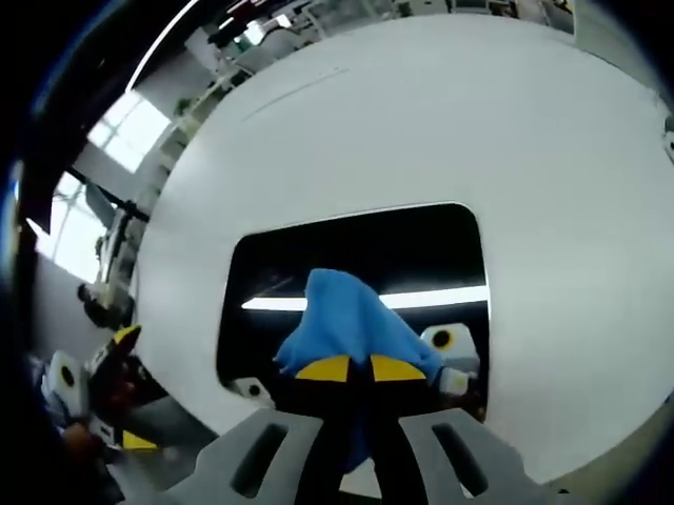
**Question:** Going by depth from the camera, is the point at (231,315) the nearer one relative to the point at (256,218)? Answer yes or no.
**Answer:** yes

**Question:** Going by depth from the camera, is the point at (260,229) the nearer one relative to the point at (443,299)? Answer yes or no.
**Answer:** no

**Question:** Going by depth from the camera, is the point at (239,139) the nearer one relative to the point at (212,314)? Answer yes or no.
**Answer:** no

**Question:** Distance of the point at (185,250) from the lens, in metres?
**Answer:** 0.292

